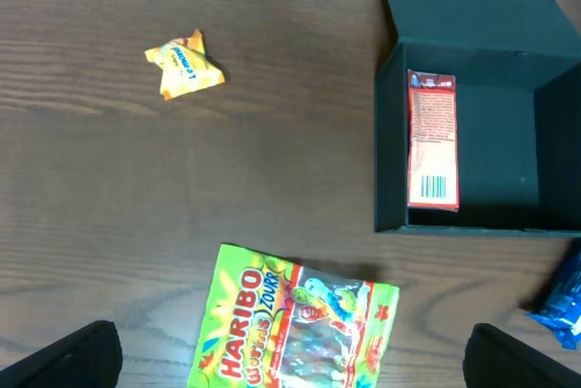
**Question:** What's the depth of the teal box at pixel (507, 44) in this frame?
**Answer:** 0.371 m

**Question:** What's the depth of the small yellow packet at pixel (192, 74) in this frame?
**Answer:** 0.380 m

**Question:** In the end effector's frame, what is the left/right and up/down move toward the small yellow packet at pixel (192, 74)?
**Answer:** Left: 0.099 m, then up: 0.027 m

**Question:** Relative to my gripper, is the teal box on the left or the right?
**Answer:** Right

**Question:** Teleop check: in the wrist view, should I jog up or down to line up with the teal box, and how far?
**Answer:** Up: 0.056 m

